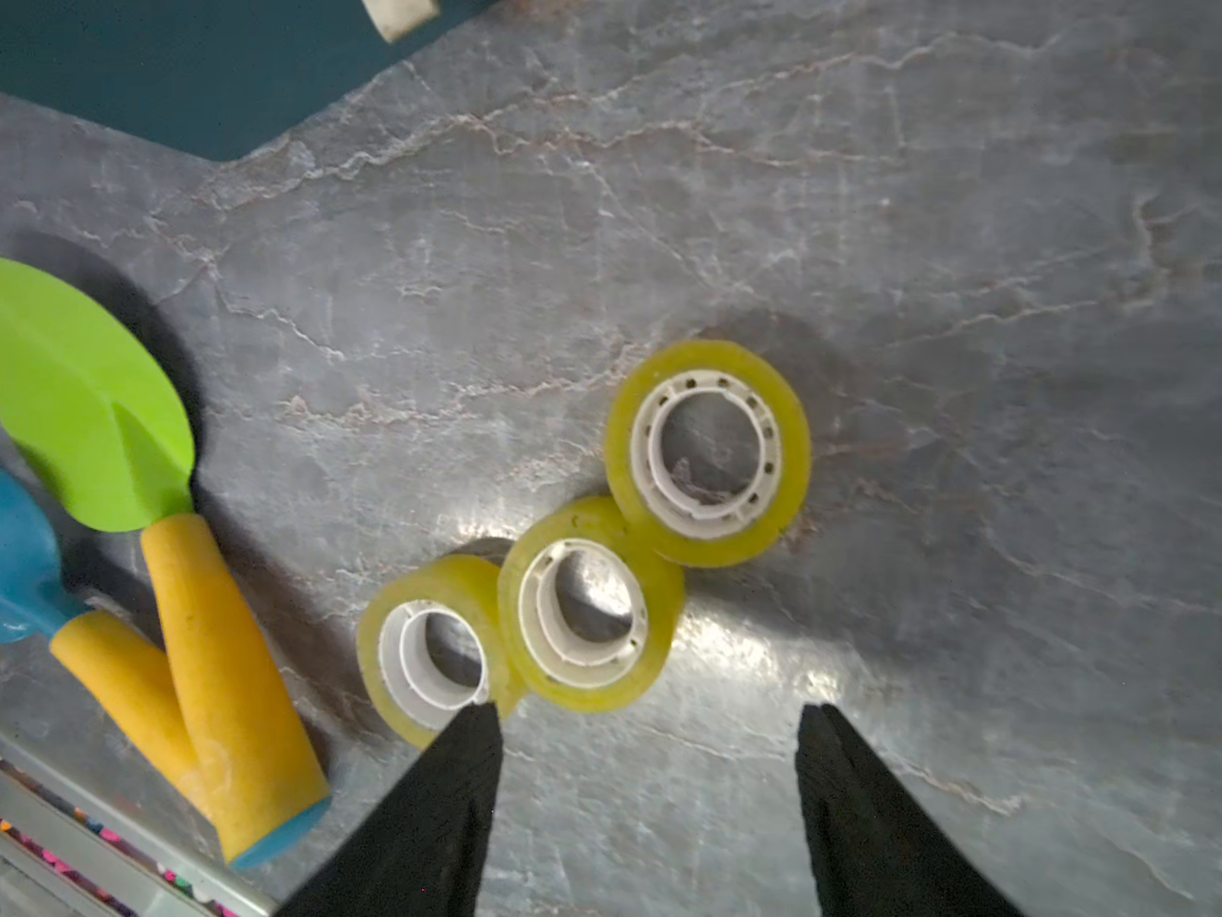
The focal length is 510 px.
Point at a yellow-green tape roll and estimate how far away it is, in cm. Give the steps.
Location: (590, 676)
Edges: (518, 540), (656, 678)
Size in the image = √((656 − 518)² + (678 − 540)²) = 195 px
Actual size ≈ 4.7 cm
Depth = focal length × actual size / size in the image = 510 × 4.7 / 195 = 12.3 cm
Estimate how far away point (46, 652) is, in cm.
20.9
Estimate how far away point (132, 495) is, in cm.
17.9
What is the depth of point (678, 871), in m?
0.151
